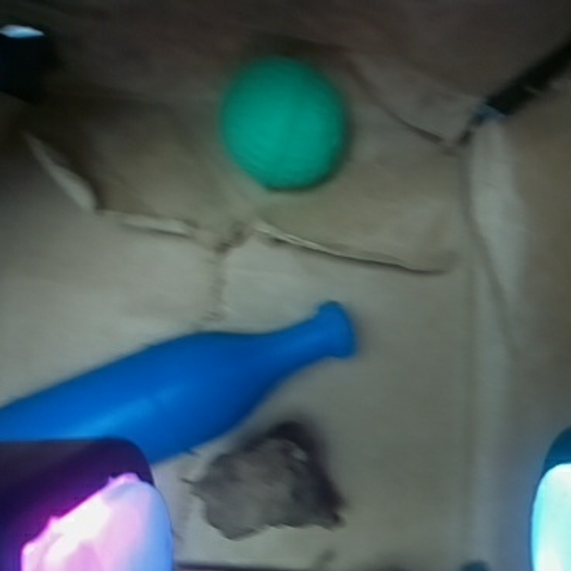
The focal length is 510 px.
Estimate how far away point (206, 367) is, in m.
0.138
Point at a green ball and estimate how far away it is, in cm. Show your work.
Location: (285, 123)
Endpoints: (283, 58), (283, 188)
Span in pixels = 188 - 58 = 130 px
Physical span ≈ 3.8 cm
Depth = focal length · physical span / span in pixels = 510 · 3.8 / 130 = 14.9 cm
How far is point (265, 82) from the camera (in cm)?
14.8
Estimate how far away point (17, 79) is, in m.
0.157
